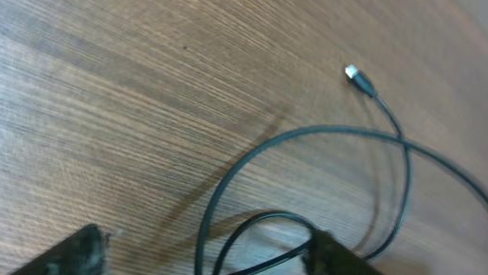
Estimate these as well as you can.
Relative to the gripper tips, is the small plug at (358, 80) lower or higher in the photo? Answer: higher
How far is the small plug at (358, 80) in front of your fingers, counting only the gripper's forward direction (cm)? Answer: 14.9 cm
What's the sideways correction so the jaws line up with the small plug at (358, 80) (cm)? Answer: 11.0 cm right
